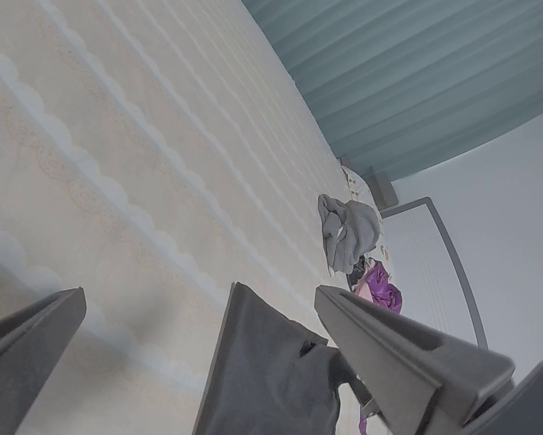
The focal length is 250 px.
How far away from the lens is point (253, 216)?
0.328 meters

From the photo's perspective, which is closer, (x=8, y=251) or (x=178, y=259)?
(x=8, y=251)

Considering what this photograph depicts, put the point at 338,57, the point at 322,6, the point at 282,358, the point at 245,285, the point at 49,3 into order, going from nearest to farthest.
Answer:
the point at 49,3 → the point at 245,285 → the point at 282,358 → the point at 322,6 → the point at 338,57

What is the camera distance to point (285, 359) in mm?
291

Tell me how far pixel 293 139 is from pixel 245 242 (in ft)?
1.441

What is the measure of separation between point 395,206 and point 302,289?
1.533m

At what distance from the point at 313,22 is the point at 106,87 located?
1.473 meters

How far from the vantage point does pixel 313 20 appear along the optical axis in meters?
1.187

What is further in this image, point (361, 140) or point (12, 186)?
point (361, 140)

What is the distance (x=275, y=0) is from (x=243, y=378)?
1.597m

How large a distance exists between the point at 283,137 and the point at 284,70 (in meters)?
0.681

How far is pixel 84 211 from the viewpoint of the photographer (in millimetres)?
128

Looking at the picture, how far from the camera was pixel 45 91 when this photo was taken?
108 mm

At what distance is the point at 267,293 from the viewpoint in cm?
31.0

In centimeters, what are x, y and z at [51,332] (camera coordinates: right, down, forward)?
(-6.6, 4.1, 5.9)

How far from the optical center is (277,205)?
414 millimetres

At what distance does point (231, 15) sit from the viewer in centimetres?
60.5

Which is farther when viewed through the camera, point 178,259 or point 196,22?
point 196,22

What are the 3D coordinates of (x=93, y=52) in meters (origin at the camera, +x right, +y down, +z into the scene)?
(-0.146, -0.138, 0.149)

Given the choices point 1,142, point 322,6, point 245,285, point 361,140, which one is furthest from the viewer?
point 361,140

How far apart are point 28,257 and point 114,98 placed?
14.3cm

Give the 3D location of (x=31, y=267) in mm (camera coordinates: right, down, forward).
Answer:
(-117, 32, 93)

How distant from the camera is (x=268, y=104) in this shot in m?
0.566
